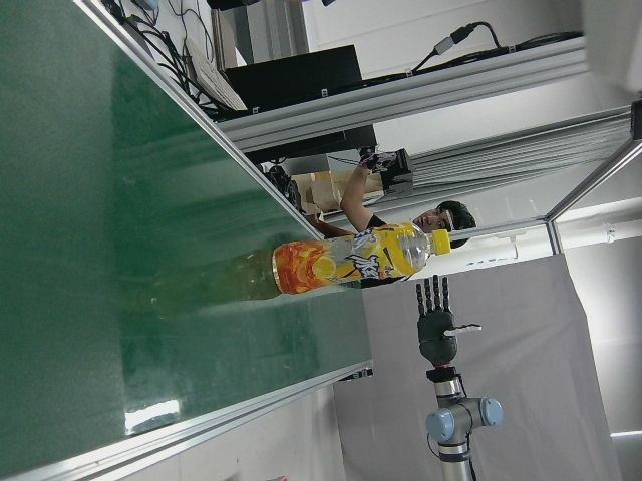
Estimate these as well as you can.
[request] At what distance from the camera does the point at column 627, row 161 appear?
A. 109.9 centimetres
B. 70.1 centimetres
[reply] A
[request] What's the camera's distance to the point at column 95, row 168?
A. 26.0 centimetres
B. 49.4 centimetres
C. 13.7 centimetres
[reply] A
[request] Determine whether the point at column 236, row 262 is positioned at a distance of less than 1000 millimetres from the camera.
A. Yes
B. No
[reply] A
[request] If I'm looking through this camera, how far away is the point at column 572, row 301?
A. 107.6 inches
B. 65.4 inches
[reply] B
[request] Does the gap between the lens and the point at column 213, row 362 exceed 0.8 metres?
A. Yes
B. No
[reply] B
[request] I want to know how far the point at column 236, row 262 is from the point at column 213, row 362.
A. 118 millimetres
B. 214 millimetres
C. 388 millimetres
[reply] A
